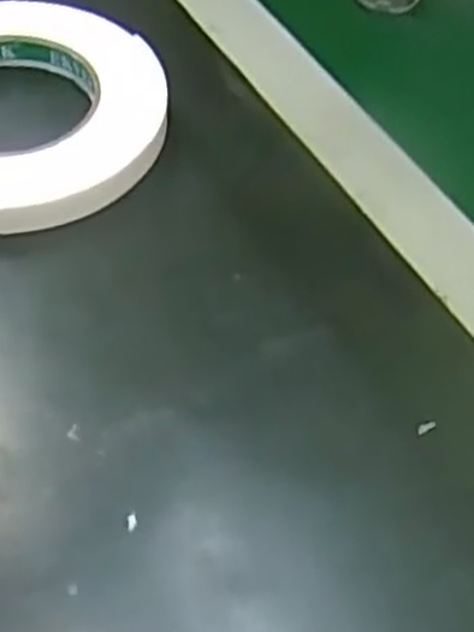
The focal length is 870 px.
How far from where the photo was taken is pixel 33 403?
29.9 centimetres

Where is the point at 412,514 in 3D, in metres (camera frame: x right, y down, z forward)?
(0.057, 0.065, 0.283)

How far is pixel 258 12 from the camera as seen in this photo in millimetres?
411

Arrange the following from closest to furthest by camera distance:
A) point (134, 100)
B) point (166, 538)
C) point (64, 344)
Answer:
point (166, 538) < point (64, 344) < point (134, 100)

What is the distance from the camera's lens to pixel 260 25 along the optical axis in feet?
1.34

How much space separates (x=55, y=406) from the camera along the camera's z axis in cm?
30.1

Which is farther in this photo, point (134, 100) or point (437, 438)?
point (134, 100)

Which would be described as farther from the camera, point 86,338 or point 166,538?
point 86,338

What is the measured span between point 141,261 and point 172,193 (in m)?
0.04

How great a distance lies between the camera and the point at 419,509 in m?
0.28

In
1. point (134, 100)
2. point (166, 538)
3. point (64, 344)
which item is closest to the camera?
point (166, 538)

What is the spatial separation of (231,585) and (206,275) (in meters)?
0.12

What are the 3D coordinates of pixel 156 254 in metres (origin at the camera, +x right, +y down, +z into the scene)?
(-0.032, -0.024, 0.348)

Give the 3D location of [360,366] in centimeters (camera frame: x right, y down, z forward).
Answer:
(4.4, 1.8, 31.3)

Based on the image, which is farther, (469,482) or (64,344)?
(64,344)

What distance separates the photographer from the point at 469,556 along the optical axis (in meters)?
0.27

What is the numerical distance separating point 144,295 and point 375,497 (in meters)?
0.12

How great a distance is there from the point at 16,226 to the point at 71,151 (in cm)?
3.8

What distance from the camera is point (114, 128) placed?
1.182ft

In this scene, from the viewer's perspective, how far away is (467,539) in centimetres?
27.7

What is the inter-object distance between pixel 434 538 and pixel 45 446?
0.13 metres

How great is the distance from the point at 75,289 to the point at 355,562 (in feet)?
0.48

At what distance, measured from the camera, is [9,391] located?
0.30 meters
